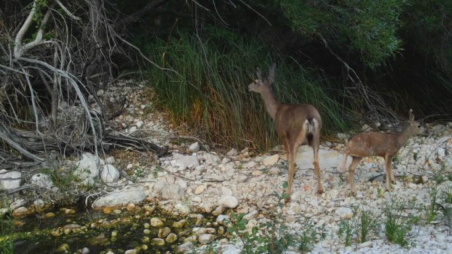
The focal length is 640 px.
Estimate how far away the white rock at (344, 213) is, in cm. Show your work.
Opposite edges: (334, 213), (353, 213)
Actual size ≈ 17.0 cm
Apparent size = 353 − 334 = 19 px
Depth = focal length × actual size / apparent size = 640 × 17.0 / 19 = 572.6 cm
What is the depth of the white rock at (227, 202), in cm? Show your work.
Opposite edges: (219, 199), (238, 204)
Actual size ≈ 19.4 cm
Apparent size = √((238 − 219)² + (204 − 199)²) = 20 px
Depth = focal length × actual size / apparent size = 640 × 19.4 / 20 = 620.8 cm
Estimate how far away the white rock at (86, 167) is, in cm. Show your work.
Opposite edges: (86, 152), (86, 178)
Actual size ≈ 28.1 cm
Apparent size = 178 − 152 = 26 px
Depth = focal length × actual size / apparent size = 640 × 28.1 / 26 = 691.7 cm
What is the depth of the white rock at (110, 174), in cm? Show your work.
Opposite edges: (109, 163), (109, 183)
Actual size ≈ 20.8 cm
Apparent size = 183 − 163 = 20 px
Depth = focal length × actual size / apparent size = 640 × 20.8 / 20 = 665.6 cm
